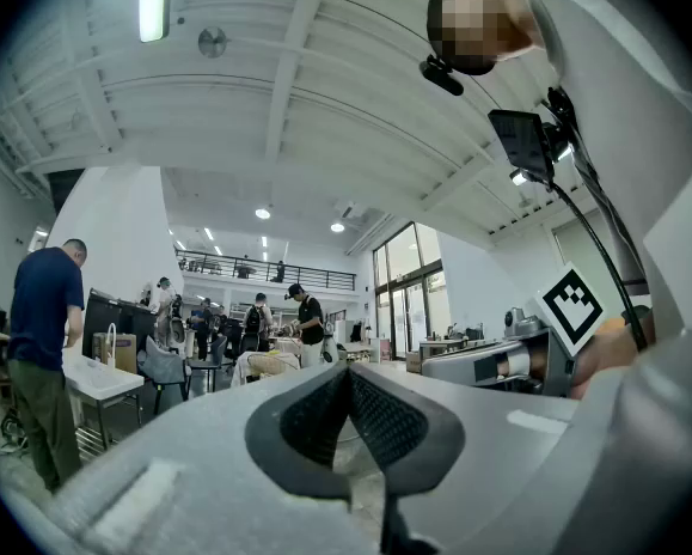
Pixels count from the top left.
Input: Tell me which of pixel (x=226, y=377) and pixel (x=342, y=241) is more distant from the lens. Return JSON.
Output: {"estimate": "pixel (x=342, y=241)"}
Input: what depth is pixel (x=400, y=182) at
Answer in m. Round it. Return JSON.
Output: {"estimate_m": 1.9}
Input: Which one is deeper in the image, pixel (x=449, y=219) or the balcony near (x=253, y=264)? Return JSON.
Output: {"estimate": "balcony near (x=253, y=264)"}
